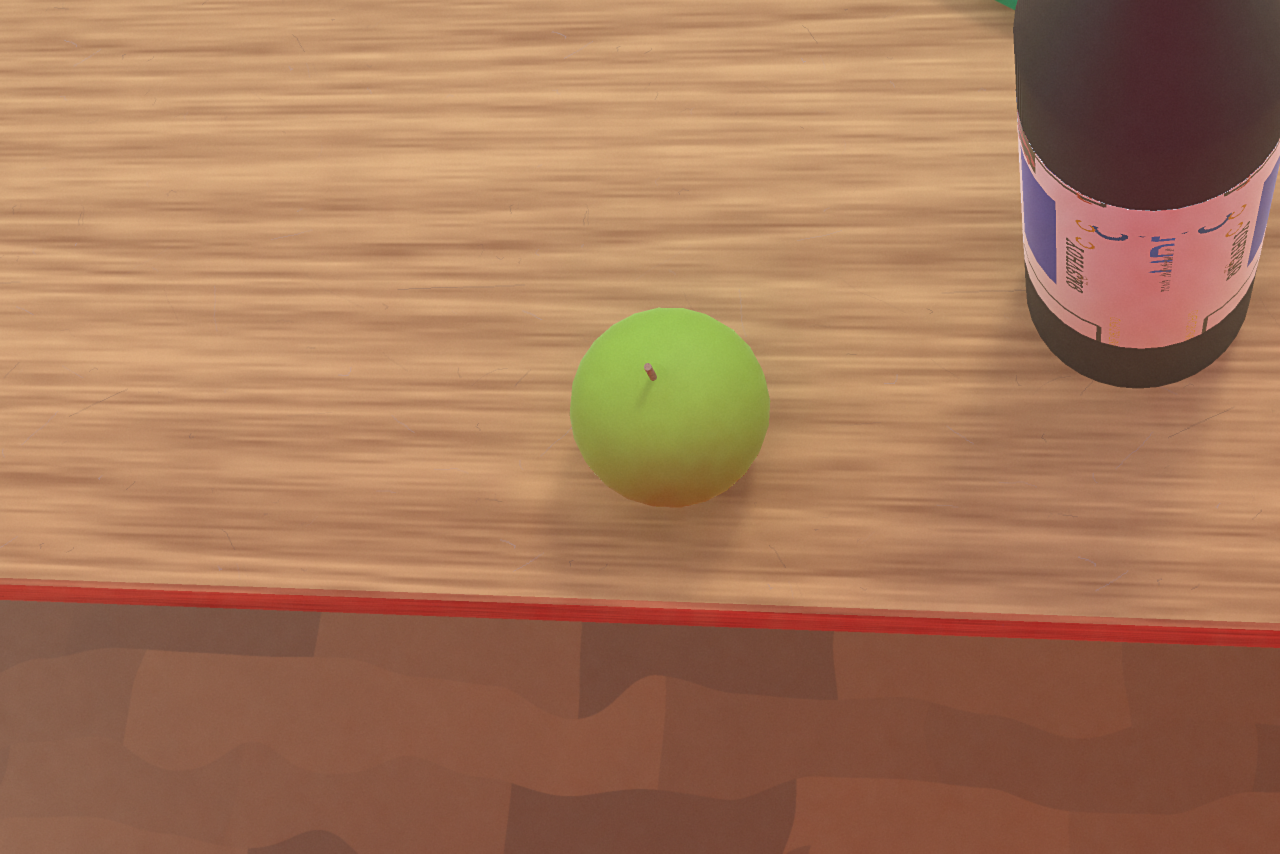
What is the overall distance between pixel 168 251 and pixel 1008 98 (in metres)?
0.32

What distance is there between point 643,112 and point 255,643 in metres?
0.89

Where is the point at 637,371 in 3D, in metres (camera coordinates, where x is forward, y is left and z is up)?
(0.709, 0.001, 0.018)

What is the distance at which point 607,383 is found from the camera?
712 millimetres

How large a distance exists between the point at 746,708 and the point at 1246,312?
32.56 inches

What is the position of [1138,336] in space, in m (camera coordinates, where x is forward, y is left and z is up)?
(0.693, -0.159, 0.029)

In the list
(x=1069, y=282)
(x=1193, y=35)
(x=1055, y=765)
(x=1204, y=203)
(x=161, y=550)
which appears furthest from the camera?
(x=1055, y=765)

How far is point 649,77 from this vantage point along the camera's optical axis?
2.664 feet

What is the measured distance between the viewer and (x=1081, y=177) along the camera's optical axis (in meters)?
0.60

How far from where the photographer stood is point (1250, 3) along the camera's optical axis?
21.29 inches

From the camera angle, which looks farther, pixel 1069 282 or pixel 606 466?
pixel 606 466

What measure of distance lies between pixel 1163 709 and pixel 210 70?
2.855ft

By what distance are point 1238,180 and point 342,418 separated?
341mm

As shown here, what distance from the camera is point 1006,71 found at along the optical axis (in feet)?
2.58

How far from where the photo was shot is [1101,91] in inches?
21.97

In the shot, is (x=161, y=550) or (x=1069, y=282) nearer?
(x=1069, y=282)

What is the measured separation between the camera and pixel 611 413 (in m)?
0.71

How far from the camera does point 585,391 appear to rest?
719 mm

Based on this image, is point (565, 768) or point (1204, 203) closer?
point (1204, 203)

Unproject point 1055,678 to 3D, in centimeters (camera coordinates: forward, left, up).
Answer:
(148.4, -28.3, -17.1)

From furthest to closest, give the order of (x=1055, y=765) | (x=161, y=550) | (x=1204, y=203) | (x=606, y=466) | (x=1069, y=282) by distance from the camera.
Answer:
1. (x=1055, y=765)
2. (x=161, y=550)
3. (x=606, y=466)
4. (x=1069, y=282)
5. (x=1204, y=203)

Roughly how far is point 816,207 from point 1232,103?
0.24m

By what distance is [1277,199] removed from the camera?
29.61 inches
